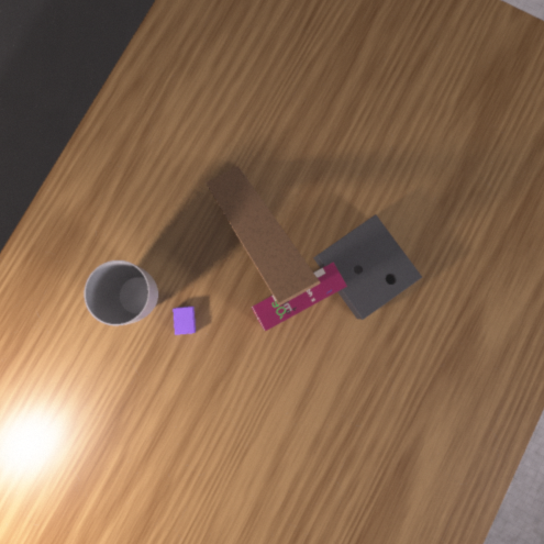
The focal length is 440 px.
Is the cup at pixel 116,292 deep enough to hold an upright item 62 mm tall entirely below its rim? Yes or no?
yes
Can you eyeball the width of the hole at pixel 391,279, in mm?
15 mm
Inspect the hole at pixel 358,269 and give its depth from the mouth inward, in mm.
5 mm
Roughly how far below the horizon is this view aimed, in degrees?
84°
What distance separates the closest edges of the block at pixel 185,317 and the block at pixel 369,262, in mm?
176 mm
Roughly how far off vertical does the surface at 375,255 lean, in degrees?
90°
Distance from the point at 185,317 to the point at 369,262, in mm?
252 mm
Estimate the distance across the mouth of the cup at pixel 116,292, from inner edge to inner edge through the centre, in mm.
71 mm
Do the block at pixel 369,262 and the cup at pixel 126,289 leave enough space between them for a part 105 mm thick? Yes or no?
yes
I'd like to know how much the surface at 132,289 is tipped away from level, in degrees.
0°
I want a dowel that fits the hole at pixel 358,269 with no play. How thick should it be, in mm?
12 mm
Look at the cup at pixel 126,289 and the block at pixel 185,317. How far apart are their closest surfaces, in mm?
23 mm
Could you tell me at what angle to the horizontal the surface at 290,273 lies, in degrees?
31°
